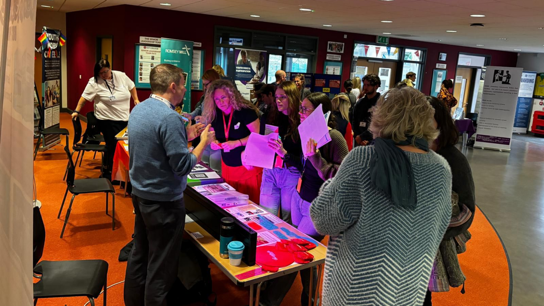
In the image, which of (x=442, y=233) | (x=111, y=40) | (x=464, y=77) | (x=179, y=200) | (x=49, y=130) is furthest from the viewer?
(x=464, y=77)

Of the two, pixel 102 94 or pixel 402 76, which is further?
pixel 402 76

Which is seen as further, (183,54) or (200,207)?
(183,54)

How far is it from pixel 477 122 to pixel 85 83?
10.3 meters

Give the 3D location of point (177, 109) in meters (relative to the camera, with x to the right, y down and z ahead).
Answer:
(-1.02, -0.47, 4.25)

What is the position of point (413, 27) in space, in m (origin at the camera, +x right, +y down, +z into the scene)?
(3.18, -2.83, 8.81)

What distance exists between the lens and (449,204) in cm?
149

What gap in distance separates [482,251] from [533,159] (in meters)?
6.57

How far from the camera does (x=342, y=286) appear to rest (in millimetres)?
1426

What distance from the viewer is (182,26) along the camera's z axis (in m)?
8.66

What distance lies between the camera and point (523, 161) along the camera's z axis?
8797mm

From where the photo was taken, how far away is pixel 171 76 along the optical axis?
219 cm

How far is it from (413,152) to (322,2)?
532 cm

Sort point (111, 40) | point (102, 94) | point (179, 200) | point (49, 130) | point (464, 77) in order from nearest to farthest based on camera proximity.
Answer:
point (179, 200) < point (102, 94) < point (49, 130) < point (111, 40) < point (464, 77)

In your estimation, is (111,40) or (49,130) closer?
(49,130)

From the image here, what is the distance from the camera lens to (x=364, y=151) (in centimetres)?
136

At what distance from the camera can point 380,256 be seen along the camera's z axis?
53.5 inches

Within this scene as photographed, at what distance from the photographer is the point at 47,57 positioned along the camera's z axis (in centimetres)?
648

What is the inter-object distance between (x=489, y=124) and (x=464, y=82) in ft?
18.0

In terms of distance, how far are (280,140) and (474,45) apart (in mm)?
12845

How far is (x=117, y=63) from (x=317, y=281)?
7.60 meters

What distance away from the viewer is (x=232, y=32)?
9.47 meters

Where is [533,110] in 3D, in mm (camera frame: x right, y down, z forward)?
(9247, -1505, 13828)
